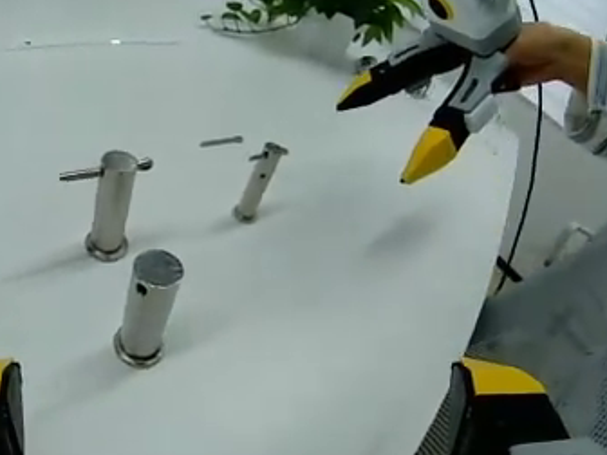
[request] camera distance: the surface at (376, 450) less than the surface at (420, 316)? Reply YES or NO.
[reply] YES
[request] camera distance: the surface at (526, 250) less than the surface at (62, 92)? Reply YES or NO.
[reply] NO
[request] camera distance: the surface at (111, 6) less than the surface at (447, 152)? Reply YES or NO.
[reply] NO
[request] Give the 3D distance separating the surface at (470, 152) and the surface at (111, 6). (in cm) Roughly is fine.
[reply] 84 centimeters
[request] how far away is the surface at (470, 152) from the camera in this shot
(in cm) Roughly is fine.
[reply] 81 centimeters
